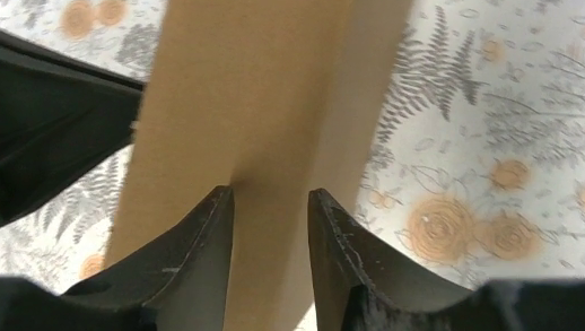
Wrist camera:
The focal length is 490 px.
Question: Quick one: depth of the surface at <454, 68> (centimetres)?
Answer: Approx. 32.8 centimetres.

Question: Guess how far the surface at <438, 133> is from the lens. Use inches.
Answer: Approx. 13.0 inches.

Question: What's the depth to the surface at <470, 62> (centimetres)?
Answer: Approx. 32.4 centimetres.

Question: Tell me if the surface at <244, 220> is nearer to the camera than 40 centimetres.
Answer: Yes.

